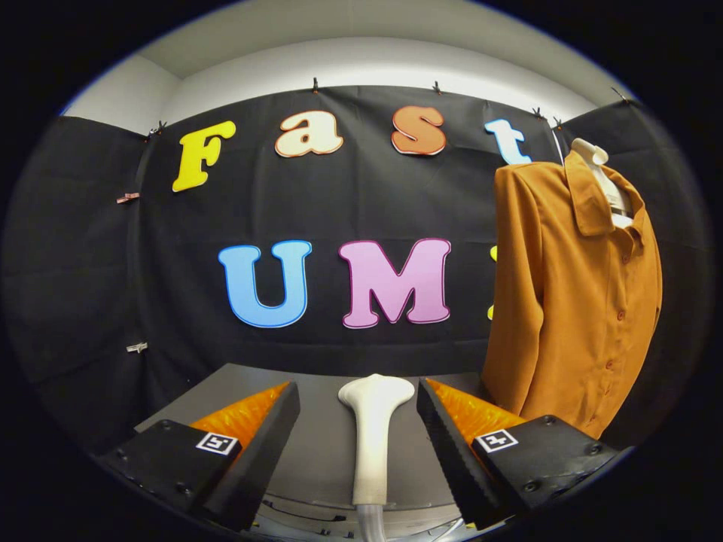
Check: the grey table seen at <316, 451> nearer than 100 mm to camera?
1. Yes 2. No

2.

If I drew a straight line from the grey table seen at <316, 451> to the point at <471, 167>, how long would it be?
1. 1464 mm 2. 984 mm

2.

Need depth of the point at <518, 207> from the camera.
1. 257 mm 2. 436 mm

1.

Which is more close to camera, the point at <446, 183> or the point at <541, 315>?
1. the point at <541, 315> 2. the point at <446, 183>

1.

Can you tell how far the point at <199, 304> is from the camera?
1. 792 mm 2. 491 mm

1.

Need depth of the point at <471, 167> from the camera.
1. 415 mm 2. 754 mm

2.

I need the actual distance from the point at <446, 183> to the point at <175, 258>, not the on-screen one.
1. 1057 mm 2. 624 mm 3. 368 mm

1.

